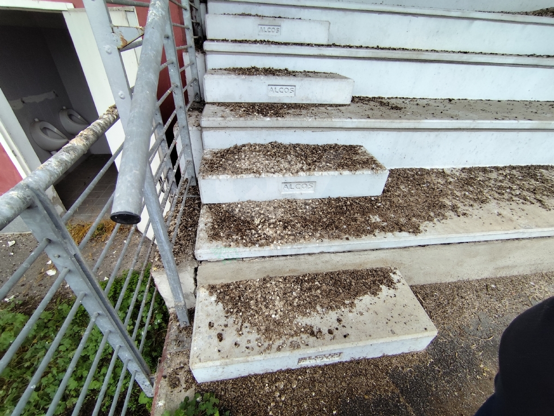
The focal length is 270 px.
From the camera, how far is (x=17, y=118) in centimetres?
323

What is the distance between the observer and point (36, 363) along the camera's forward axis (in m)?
1.86

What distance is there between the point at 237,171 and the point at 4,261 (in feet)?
10.3

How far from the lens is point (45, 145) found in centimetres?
358

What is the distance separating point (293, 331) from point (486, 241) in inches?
56.6

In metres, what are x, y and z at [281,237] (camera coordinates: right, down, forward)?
(0.02, 0.17, 1.51)

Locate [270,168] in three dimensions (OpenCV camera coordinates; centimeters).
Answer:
(-4, -24, 165)

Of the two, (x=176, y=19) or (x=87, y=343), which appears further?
(x=176, y=19)

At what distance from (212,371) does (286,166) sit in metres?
1.16

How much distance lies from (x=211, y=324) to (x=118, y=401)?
109 cm

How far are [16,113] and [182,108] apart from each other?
321cm

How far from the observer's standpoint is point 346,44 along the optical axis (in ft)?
8.46

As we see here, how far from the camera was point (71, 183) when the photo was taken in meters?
4.14

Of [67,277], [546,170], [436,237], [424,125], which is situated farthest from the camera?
[546,170]

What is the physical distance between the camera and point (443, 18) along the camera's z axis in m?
2.51

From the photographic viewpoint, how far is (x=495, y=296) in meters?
2.04

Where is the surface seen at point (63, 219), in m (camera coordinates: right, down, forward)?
(-0.57, 0.03, 0.71)

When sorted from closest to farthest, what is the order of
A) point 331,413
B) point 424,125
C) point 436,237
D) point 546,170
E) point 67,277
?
point 67,277
point 331,413
point 436,237
point 424,125
point 546,170

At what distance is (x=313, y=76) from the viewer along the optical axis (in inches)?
80.7

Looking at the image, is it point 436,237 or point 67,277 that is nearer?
point 67,277

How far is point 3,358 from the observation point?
56 cm

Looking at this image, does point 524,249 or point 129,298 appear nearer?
point 524,249

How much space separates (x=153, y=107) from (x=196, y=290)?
3.57ft
